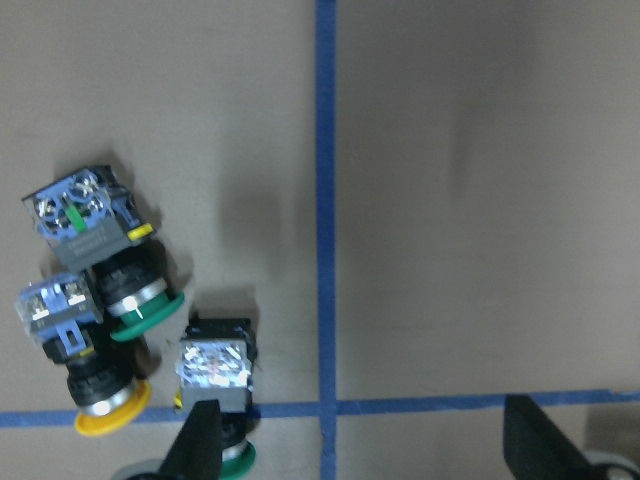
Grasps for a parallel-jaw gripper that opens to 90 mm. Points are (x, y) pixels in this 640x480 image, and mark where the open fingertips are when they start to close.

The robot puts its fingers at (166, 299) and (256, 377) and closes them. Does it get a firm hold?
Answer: No

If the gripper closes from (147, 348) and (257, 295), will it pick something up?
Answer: No

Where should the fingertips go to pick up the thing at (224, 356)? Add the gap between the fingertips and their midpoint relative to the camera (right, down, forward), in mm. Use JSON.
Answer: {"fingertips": [[164, 359], [272, 356]], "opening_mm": 58, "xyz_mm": [-56, 63, 251]}

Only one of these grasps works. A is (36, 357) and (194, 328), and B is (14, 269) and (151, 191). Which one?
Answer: B

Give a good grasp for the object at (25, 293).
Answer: [[22, 259], [194, 324]]

